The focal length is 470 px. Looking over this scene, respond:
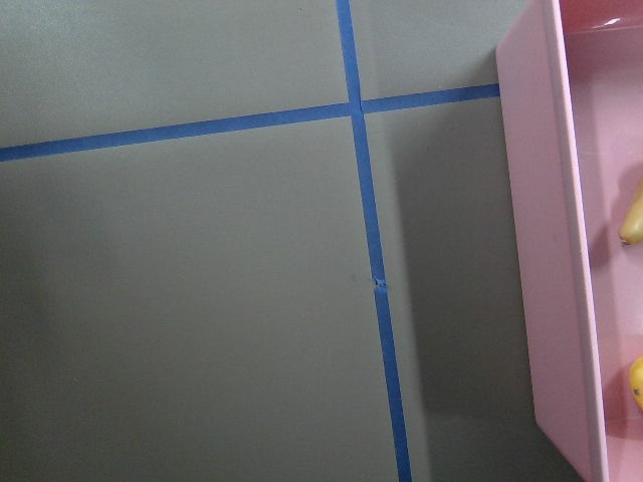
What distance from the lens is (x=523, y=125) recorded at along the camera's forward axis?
0.32 m

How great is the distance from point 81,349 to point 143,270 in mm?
78

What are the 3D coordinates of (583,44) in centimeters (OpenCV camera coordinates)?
(19.9, -15.2, 35.5)

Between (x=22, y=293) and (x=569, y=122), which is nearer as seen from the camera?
(x=569, y=122)

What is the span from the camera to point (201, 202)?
0.36 metres

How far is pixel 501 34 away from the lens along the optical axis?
35.6 cm

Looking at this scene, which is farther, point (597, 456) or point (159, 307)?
point (159, 307)

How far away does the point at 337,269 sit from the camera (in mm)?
360

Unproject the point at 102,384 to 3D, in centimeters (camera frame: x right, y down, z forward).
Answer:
(-16.9, 10.9, 36.1)

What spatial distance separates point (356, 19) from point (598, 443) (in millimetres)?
326

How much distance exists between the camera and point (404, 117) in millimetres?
357

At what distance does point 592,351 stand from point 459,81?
21.3cm

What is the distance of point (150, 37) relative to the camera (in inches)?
13.88

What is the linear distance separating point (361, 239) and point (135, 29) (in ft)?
0.77

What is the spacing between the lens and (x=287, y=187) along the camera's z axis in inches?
14.08

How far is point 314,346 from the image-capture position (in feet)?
1.19

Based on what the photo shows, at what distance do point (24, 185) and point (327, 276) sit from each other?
241 millimetres

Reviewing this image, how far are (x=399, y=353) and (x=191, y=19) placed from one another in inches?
11.84

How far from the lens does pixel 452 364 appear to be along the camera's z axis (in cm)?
36.3

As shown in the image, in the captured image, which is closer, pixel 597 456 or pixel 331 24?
pixel 597 456

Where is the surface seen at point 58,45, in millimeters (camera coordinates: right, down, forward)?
(-199, -150, 352)
